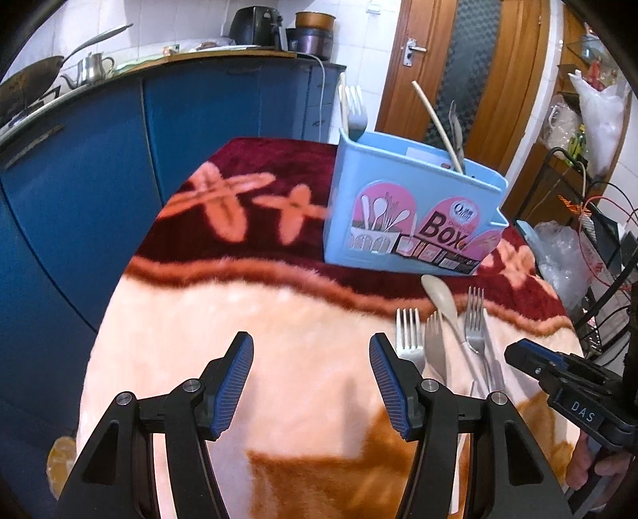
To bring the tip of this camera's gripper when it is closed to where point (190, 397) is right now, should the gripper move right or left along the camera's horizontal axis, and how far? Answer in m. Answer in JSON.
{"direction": "left", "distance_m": 0.040}

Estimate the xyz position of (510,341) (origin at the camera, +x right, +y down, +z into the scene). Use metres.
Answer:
(0.204, 0.071, 0.188)

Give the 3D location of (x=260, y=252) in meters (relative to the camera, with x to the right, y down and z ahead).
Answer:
(-0.050, -0.020, 0.228)

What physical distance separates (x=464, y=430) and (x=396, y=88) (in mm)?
1478

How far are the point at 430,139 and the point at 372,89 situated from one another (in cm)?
45.7

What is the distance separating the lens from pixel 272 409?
5.47 inches

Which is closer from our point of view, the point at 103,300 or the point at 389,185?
the point at 389,185

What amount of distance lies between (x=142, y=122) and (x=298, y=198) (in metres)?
0.476

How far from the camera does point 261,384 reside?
149mm

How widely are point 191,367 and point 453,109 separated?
316 mm

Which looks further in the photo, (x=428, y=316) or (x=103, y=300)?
(x=103, y=300)

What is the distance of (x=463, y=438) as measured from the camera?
128 millimetres

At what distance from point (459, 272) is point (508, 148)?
1.404m

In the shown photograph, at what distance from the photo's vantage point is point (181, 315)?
172 millimetres

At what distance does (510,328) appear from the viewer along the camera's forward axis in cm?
19.9

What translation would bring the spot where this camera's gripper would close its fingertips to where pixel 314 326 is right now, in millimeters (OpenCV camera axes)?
(0, 5, 52)

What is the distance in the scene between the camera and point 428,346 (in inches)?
6.89

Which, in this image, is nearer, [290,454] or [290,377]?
[290,454]

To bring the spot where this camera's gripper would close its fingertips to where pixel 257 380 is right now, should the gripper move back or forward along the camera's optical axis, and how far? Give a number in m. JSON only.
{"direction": "forward", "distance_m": 0.020}

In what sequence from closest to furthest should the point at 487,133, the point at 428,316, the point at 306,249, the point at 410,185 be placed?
the point at 410,185 → the point at 428,316 → the point at 306,249 → the point at 487,133

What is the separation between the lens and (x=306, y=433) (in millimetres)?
131

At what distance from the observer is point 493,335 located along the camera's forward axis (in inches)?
7.49

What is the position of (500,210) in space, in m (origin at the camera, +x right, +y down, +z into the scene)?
(1.128, -0.381, 1.140)

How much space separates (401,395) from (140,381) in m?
0.169

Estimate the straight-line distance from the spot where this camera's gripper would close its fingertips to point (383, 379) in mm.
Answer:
49

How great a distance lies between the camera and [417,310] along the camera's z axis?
196mm

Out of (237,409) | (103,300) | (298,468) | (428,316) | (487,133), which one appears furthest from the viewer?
(487,133)
